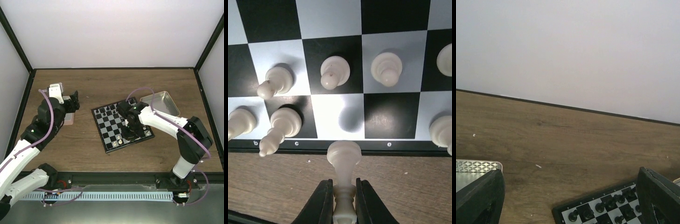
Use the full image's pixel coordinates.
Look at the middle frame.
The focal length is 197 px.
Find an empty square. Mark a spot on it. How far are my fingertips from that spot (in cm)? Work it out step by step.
Where the fingertips would meet: pixel (344, 191), depth ≈ 9.5 cm
Empty square: pixel (336, 116), depth ≈ 12.4 cm
Ahead = object depth − fingertip depth = 12.4 − 9.5 = 2.9 cm
Right of the fingertips ≈ -0.4 cm
Down from the fingertips ≈ -3.7 cm
Total distance = √(ahead² + right² + down²) = √(2.9² + (-0.4)² + (-3.7)²) = 4.7 cm
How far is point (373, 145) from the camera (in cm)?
13.1
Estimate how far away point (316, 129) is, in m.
0.13
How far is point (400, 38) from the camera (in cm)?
9.7
